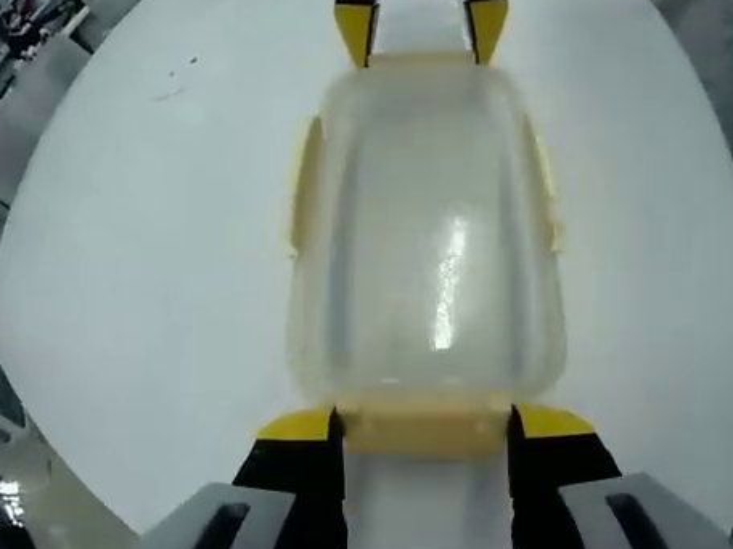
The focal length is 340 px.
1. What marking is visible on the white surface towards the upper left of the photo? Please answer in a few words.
Small dark specks and a faint line
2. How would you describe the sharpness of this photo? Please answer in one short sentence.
The image is somewhat blurry and lacks fine detail.
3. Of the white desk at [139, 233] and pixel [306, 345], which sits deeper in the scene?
white desk at [139, 233]
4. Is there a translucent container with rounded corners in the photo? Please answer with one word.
Yes
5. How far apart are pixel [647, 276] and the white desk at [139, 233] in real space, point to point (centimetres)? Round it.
40
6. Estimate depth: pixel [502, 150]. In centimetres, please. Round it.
20
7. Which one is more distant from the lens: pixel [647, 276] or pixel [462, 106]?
pixel [462, 106]
